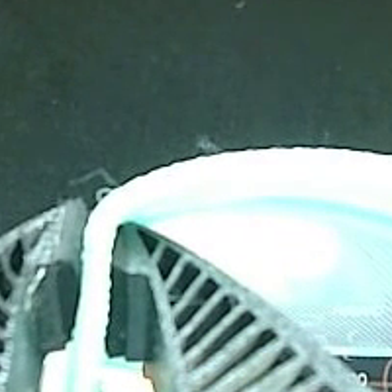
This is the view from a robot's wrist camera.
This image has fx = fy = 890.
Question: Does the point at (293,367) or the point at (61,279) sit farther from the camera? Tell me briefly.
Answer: The point at (61,279) lies farther out.

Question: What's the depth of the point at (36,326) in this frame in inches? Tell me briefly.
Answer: Its depth is about 4.6 inches.

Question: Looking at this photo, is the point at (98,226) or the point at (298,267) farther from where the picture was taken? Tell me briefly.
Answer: The point at (298,267) is farther.

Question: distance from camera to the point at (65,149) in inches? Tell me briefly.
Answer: The depth is 10.7 inches.

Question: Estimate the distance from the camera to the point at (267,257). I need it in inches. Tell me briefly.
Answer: 6.0 inches from the camera.

